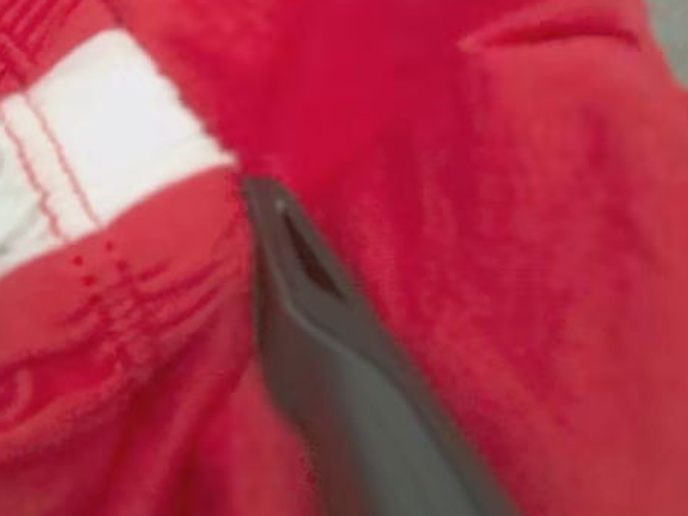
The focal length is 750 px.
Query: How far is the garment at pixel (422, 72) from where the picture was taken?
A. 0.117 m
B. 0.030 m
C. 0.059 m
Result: A. 0.117 m
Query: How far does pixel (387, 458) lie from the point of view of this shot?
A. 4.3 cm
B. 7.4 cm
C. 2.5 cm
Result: B. 7.4 cm
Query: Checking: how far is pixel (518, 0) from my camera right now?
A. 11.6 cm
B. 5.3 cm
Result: A. 11.6 cm
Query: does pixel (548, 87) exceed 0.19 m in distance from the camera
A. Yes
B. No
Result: B. No
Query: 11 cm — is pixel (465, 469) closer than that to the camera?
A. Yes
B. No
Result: A. Yes
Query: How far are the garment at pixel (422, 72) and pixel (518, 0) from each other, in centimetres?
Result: 1.6 cm
